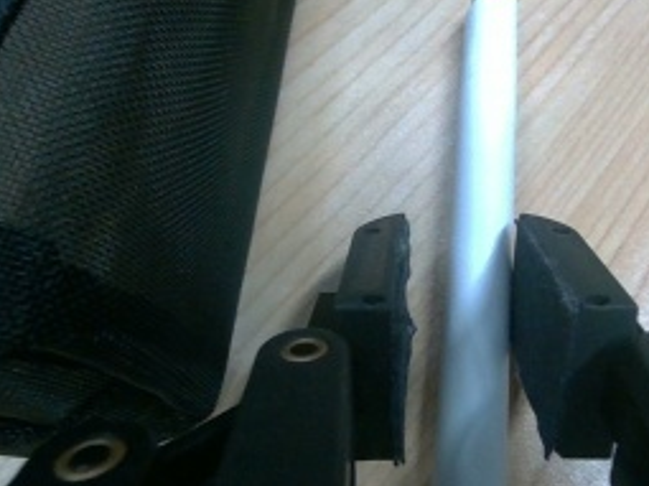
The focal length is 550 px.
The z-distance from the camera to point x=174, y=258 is 7.9 cm.
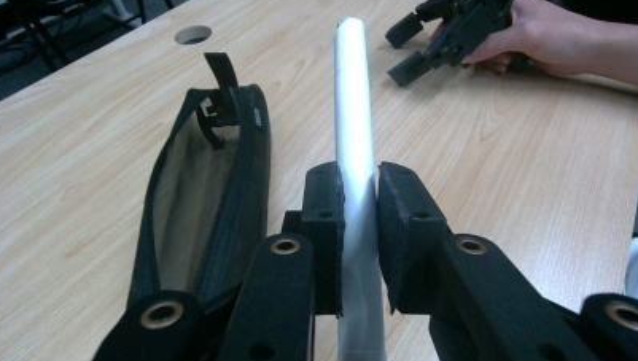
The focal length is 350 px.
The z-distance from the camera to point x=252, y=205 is 21.0 cm.
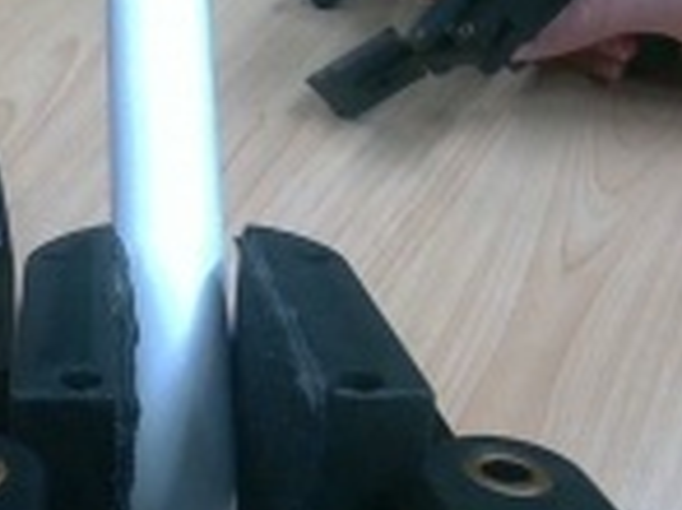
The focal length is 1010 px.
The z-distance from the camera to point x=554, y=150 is 42.7 cm.
